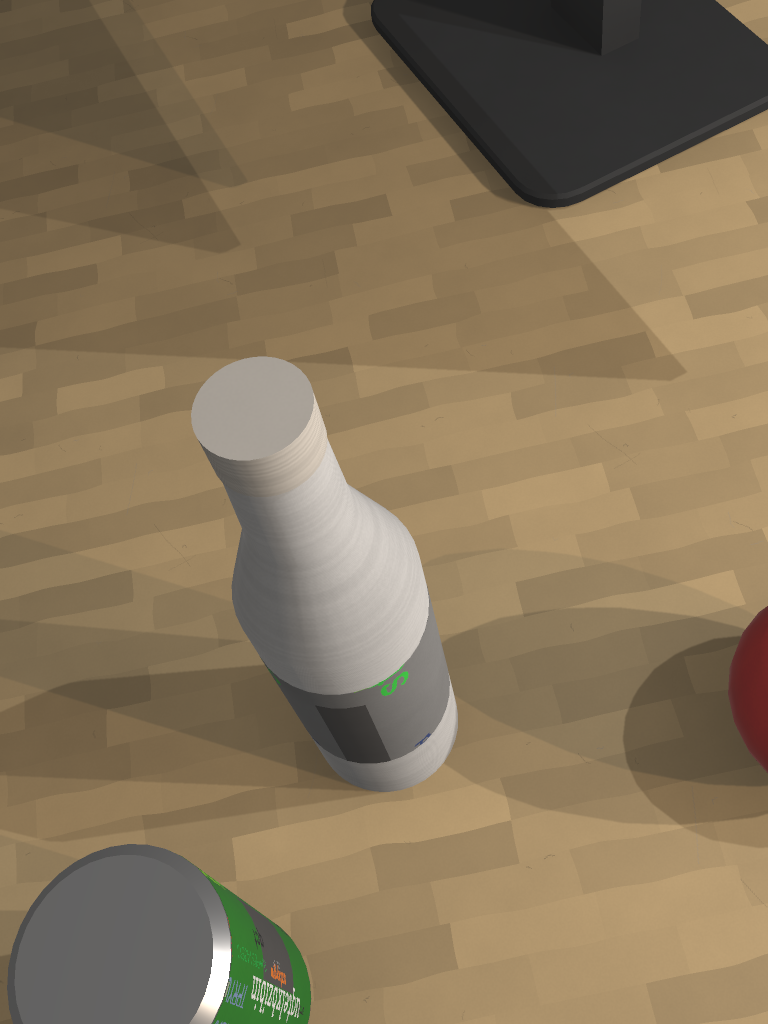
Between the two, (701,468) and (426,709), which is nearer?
(426,709)

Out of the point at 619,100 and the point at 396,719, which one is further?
the point at 619,100

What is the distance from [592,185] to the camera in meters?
0.58

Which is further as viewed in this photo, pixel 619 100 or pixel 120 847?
pixel 619 100

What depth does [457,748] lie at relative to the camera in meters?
0.45

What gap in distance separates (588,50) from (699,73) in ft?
0.21

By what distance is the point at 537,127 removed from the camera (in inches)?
23.79

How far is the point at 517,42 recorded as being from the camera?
641 mm

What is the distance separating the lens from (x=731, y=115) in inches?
23.18

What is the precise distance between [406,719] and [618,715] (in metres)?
0.11

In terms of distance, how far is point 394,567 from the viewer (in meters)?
0.32

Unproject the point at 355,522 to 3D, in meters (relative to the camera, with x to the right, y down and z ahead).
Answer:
(-0.008, 0.003, 0.304)

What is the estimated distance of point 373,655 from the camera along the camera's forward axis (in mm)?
328

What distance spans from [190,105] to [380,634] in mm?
464

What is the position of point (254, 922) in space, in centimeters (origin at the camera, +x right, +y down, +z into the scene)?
(-4.2, 13.2, 35.1)

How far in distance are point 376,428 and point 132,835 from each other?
0.712 ft

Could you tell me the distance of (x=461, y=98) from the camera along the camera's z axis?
62.4 cm
